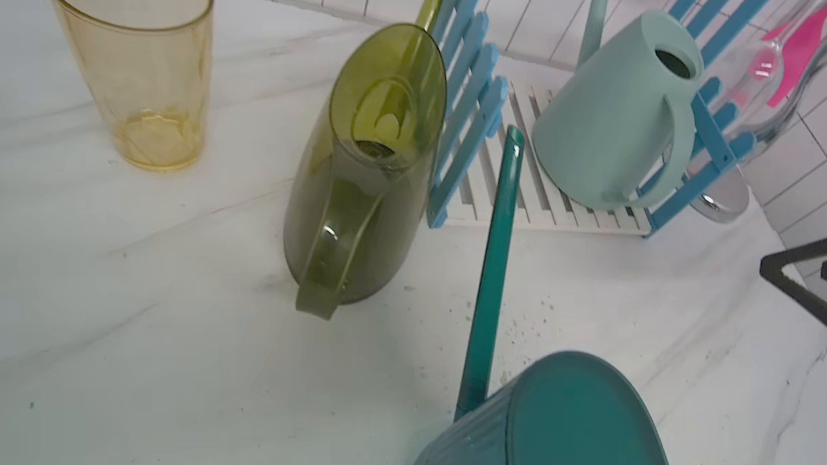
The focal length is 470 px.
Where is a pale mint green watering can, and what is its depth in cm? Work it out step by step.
Position in the image: (617, 116)
Endpoints: (580, 66), (684, 170)
Apparent size = sqrt((684 - 580)^2 + (170 - 66)^2) = 147 px
Physical size: about 14.5 cm
Distance = focal length * physical size / apparent size = 470 * 14.5 / 147 = 46.4 cm
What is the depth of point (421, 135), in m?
0.32
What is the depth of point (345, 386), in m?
0.35
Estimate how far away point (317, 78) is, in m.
0.49
